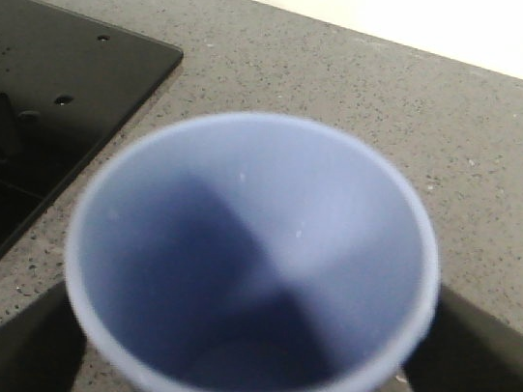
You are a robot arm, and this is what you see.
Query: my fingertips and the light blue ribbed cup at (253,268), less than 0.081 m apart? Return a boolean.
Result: true
